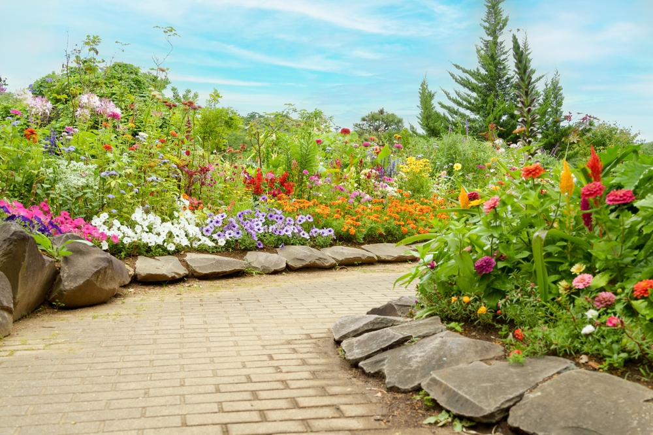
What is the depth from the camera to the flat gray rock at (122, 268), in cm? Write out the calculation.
Edges: (111, 254), (120, 286)
Real size parallel to the image plane ≈ 36.5 cm
Apparent size = √((120 − 111)² + (286 − 254)²) = 33 px
Focal length ≈ 520 px
Distance from the camera = focal length × real size / apparent size = 520 × 36.5 / 33 = 575.2 cm
